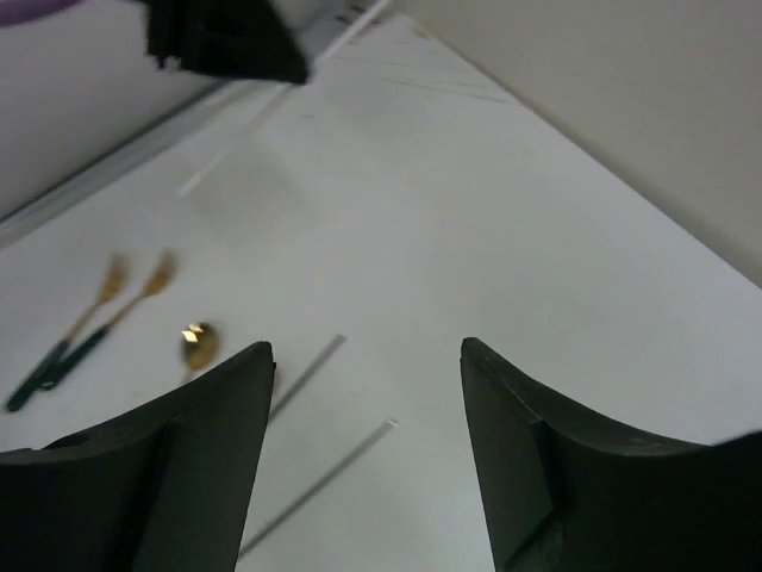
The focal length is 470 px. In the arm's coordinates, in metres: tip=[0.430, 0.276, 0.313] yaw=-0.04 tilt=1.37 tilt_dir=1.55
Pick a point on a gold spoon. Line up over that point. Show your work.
Gold spoon: at (199, 346)
Going straight down, the gripper lands at: (412, 471)
Gap right in the picture ≈ -0.209 m
Gap up in the picture ≈ 0.121 m
Picture right, in the arm's axes = (cos(yaw), sin(yaw)) = (cos(-0.04), sin(-0.04)) = (0.999, -0.040)
Picture up, in the arm's axes = (-sin(yaw), cos(yaw)) = (0.040, 0.999)
Move = gap right × picture right + gap up × picture up = -0.209 × (0.999, -0.040) + 0.121 × (0.040, 0.999) = (-0.204, 0.129) m
Target = tip + move = (0.430, 0.276) + (-0.204, 0.129) = (0.226, 0.405) m
Distance to move = √((-0.204)² + 0.129²) = 0.241 m
Lined up to begin with (within 0.02 m)? 0.241 ≥ 0.02, so no
